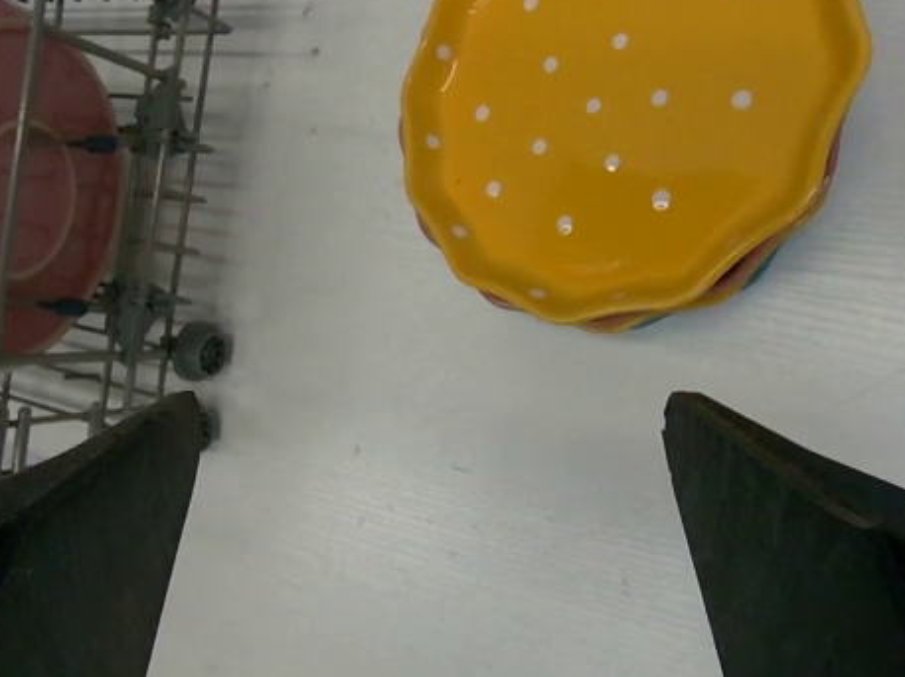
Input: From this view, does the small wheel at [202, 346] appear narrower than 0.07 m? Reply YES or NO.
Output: YES
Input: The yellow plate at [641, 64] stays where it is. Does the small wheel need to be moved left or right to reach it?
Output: Right
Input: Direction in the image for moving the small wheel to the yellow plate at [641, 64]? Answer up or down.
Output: Up
